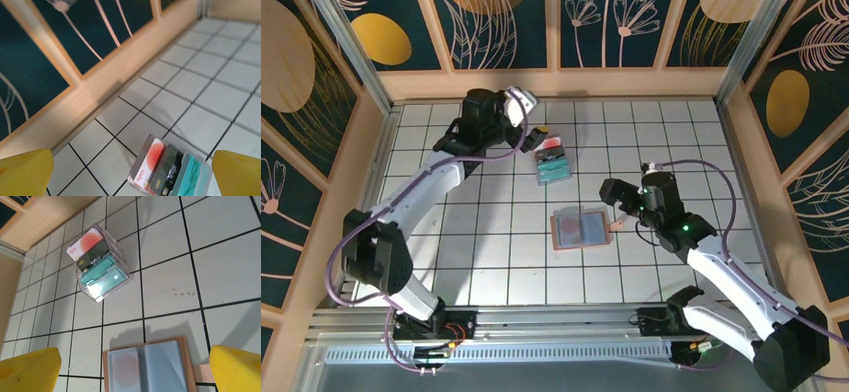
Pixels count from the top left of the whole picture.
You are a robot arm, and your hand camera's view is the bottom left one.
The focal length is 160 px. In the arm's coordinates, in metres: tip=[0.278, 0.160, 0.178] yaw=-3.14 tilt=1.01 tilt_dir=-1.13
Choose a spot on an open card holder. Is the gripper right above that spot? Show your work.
Open card holder: at (147, 367)
Going straight down, the gripper lands at: (202, 360)
Error right in the picture ≈ -0.082 m
Error up in the picture ≈ -0.009 m
Picture right, in the arm's axes = (cos(yaw), sin(yaw)) = (cos(-3.14), sin(-3.14)) = (-1.000, -0.002)
Picture up, in the arm's axes = (-sin(yaw), cos(yaw)) = (0.002, -1.000)
Move = error right × picture right + error up × picture up = -0.082 × (-1.000, -0.002) + (-0.009) × (0.002, -1.000) = (0.082, 0.009) m
Target = tip + move = (0.278, 0.160) + (0.082, 0.009) = (0.360, 0.169) m
Length of the move = √(0.082² + 0.009²) = 0.082 m
Lined up (within 0.02 m)? 0.082 ≥ 0.02, so no
